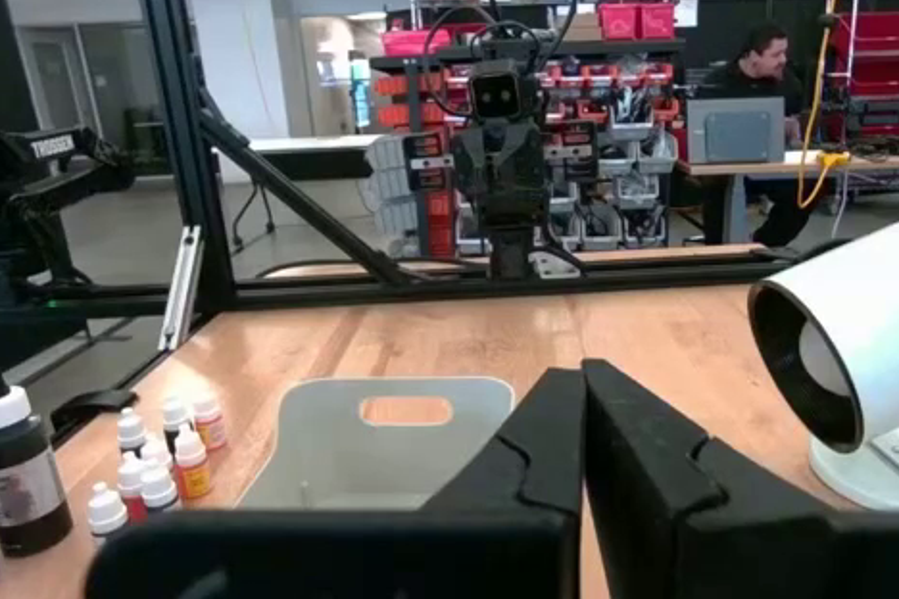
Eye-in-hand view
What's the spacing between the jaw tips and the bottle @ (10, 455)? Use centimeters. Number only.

38.3

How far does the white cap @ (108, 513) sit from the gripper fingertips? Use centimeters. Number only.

35.2

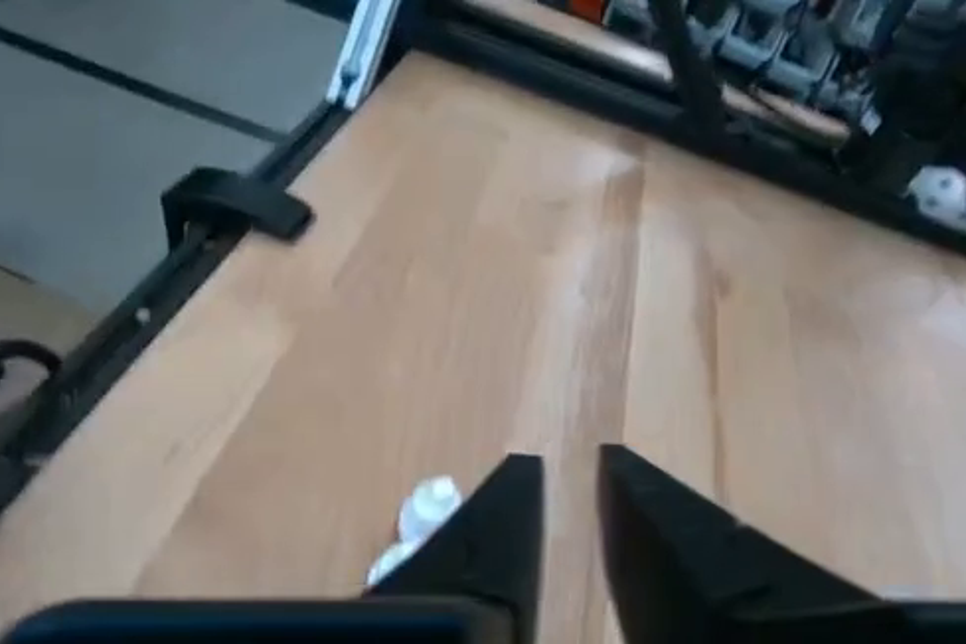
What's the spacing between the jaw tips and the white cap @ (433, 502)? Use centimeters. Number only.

7.6

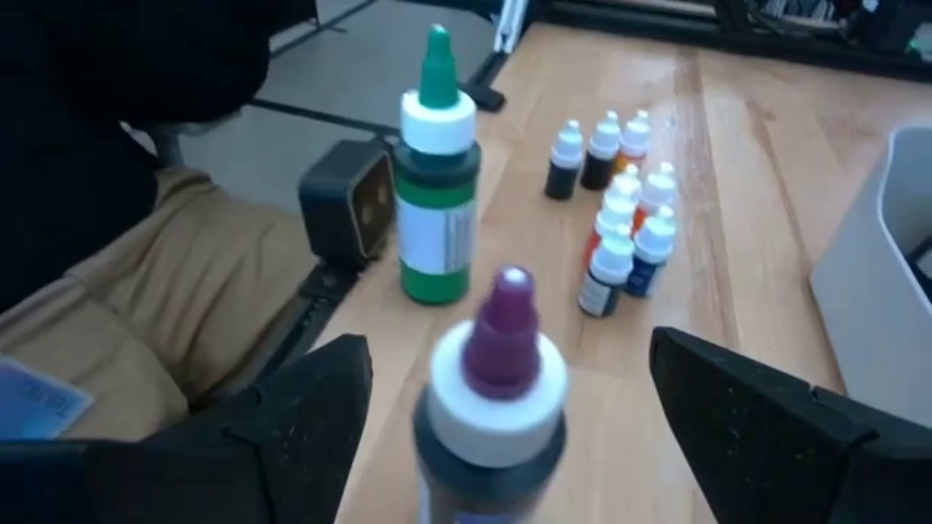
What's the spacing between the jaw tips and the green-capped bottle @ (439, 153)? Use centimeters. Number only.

9.2

